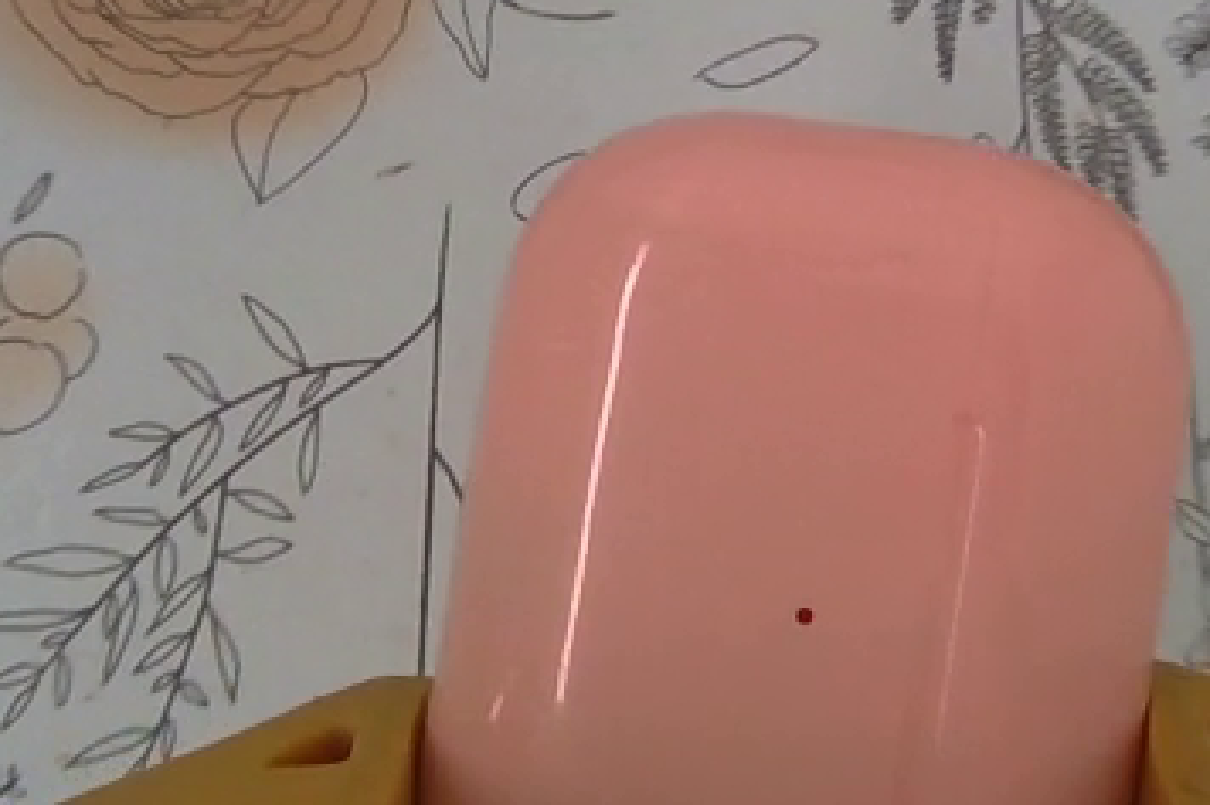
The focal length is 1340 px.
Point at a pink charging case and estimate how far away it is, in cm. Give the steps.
Position in the image: (797, 667)
Endpoints: (460, 552), (1150, 648)
Apparent size = √((1150 - 460)² + (648 - 552)²) = 697 px
Physical size ≈ 4.2 cm
Depth = focal length × physical size / apparent size = 1340 × 4.2 / 697 = 8.1 cm
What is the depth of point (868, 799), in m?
0.074
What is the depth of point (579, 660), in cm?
7.6
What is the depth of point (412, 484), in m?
0.130
